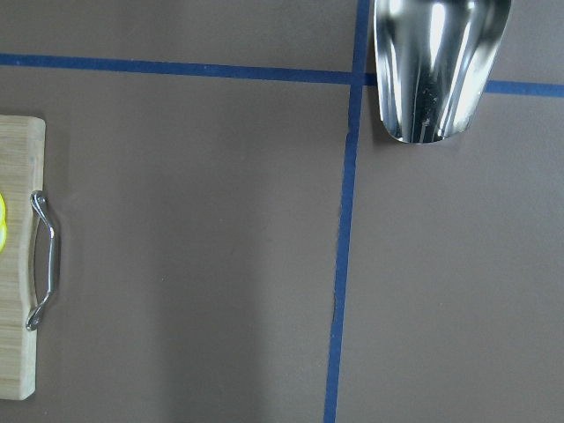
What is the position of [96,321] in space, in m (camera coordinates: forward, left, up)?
(0.355, 0.163, -0.097)

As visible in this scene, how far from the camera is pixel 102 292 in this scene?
35.3 cm

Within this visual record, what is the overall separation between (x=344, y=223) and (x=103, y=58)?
0.245 metres

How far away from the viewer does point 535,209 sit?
13.16 inches

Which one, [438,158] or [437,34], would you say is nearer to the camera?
[437,34]

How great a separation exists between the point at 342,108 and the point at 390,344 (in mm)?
202

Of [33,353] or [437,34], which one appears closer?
[437,34]

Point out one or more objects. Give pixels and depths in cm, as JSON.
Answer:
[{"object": "metal scoop", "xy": [436, 62], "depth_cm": 31.1}]

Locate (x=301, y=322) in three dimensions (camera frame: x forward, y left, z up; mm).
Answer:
(348, -16, -96)

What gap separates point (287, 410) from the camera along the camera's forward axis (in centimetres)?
35.2

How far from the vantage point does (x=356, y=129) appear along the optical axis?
1.106 ft

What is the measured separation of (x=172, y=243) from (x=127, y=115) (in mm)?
115

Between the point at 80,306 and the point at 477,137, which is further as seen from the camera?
the point at 80,306

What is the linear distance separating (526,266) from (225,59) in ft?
0.995

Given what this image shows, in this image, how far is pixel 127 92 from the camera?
0.344 metres

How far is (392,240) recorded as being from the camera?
1.117 ft

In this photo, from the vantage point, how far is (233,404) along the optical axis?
1.161 ft

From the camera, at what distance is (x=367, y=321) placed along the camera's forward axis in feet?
1.132
